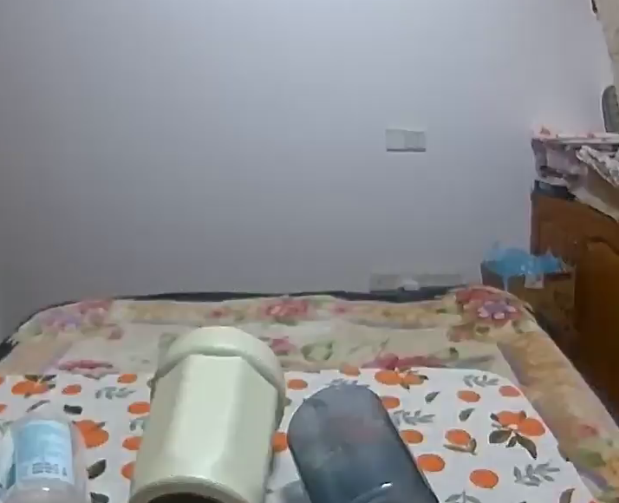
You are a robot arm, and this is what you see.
Depth of pixel (18, 184) from the viewer? In metres, please.
2.12
Is pixel (521, 313) nearer to the camera than pixel (44, 160), or the other way round?
pixel (521, 313)
i need the depth for pixel (533, 125)
In metres, please.
2.21
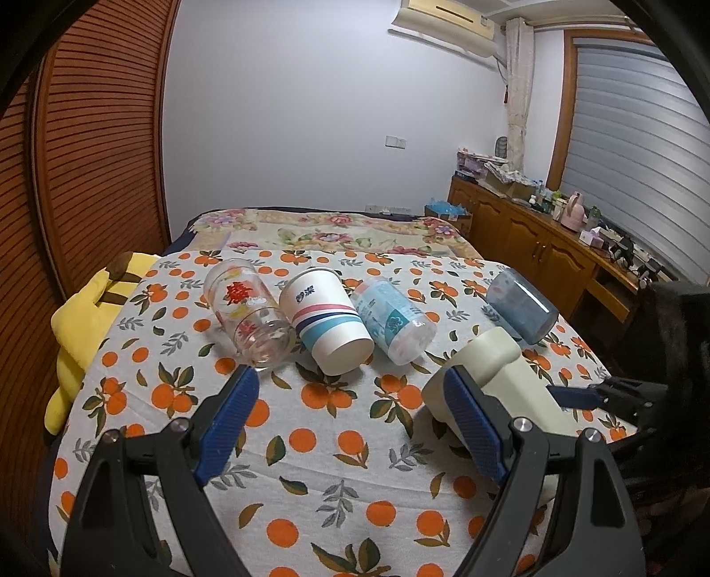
Depth of pixel (199, 295) from the viewer? In metres, please.
0.31
Is pixel (205, 330) nearer to the camera than pixel (542, 201), or the other way round?
pixel (205, 330)
i need the depth for pixel (476, 443)
In metres, please.
0.08
